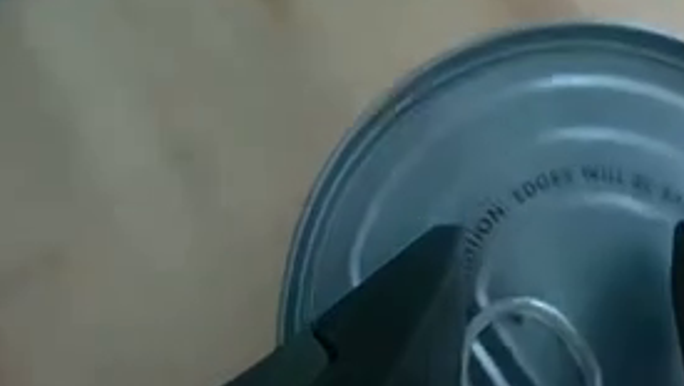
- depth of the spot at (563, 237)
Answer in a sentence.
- The camera is separated from the spot at (563, 237) by 4.5 in.
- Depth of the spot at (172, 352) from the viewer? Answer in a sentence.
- The camera's distance to the spot at (172, 352) comes out to 5.6 in.
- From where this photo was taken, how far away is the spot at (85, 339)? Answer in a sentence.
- The spot at (85, 339) appears at a camera distance of 5.7 in.
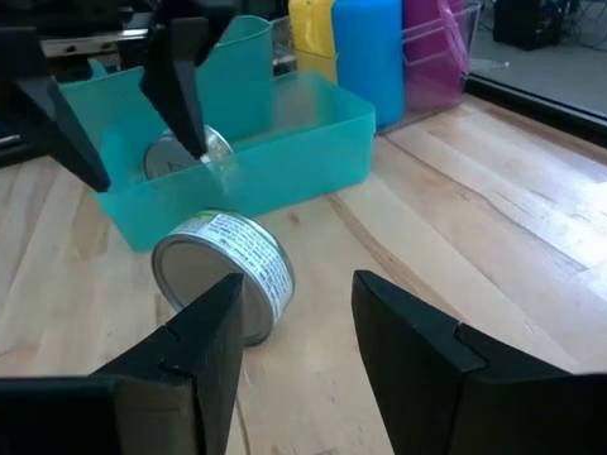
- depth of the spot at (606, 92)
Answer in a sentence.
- The camera is separated from the spot at (606, 92) by 92.0 in.
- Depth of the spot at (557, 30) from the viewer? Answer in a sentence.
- The camera's distance to the spot at (557, 30) comes out to 120.4 in.
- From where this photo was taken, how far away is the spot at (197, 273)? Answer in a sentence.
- The spot at (197, 273) appears at a camera distance of 9.2 in.
